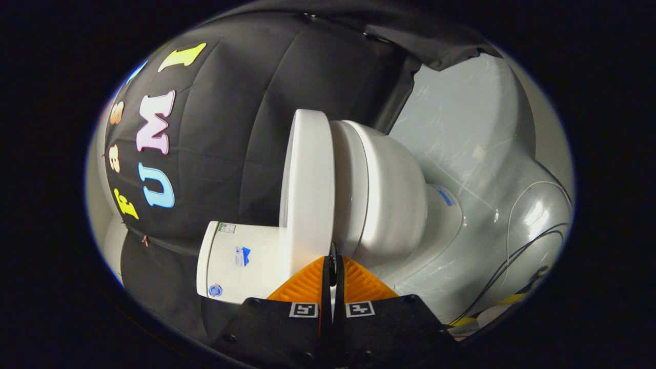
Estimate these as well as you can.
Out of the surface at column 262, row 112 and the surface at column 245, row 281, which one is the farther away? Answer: The surface at column 262, row 112 is more distant.
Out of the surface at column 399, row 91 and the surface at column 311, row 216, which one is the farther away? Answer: The surface at column 399, row 91 is more distant.
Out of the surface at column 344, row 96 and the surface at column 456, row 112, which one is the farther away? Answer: The surface at column 344, row 96 is more distant.
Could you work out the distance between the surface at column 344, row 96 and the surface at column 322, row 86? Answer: Approximately 0.118 m.
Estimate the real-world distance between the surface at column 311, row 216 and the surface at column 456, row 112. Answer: Roughly 0.648 m in a straight line.
